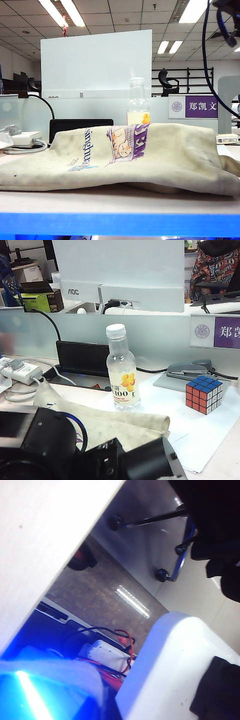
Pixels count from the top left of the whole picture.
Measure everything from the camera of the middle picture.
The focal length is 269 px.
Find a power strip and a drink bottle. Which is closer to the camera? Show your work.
Power strip: at (26, 371), depth ≈ 79.1 cm
Drink bottle: at (121, 367), depth ≈ 58.2 cm
Compare the depths: 58.2 < 79.1
Answer: drink bottle
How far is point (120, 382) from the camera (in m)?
0.59
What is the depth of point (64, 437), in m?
0.20
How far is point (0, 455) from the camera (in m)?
0.16
